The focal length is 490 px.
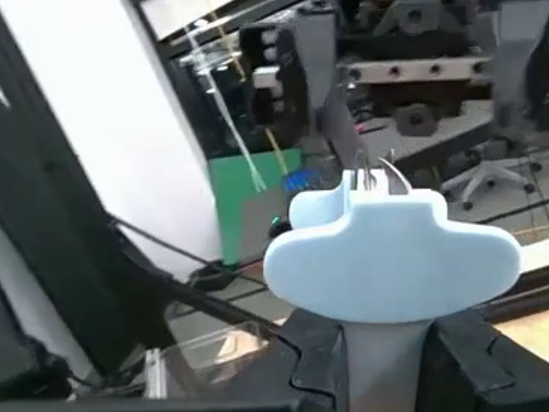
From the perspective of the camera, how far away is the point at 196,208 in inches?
142.32

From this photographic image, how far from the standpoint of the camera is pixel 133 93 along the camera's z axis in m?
3.447

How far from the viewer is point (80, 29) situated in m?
3.272

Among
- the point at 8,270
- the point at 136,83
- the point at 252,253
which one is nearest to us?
the point at 252,253

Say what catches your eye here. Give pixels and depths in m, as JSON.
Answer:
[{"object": "pale blue staple remover", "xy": [389, 256], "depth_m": 0.075}]

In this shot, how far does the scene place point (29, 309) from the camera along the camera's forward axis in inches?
110.00

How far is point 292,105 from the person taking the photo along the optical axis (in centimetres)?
25.1

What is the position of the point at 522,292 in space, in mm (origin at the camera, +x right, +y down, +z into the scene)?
(335, 117, 620)

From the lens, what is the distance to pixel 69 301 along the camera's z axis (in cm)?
282.4

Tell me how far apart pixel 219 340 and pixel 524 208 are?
251.8 centimetres

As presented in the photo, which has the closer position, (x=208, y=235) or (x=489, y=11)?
(x=489, y=11)

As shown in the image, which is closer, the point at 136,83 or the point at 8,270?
the point at 8,270

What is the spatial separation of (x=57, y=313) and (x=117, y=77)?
1.556 m

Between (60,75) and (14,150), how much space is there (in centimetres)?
59.0

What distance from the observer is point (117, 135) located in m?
3.332

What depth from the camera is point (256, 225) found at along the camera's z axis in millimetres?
1273

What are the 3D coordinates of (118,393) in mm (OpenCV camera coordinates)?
(-259, 316, 855)

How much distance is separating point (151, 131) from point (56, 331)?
1.417 m
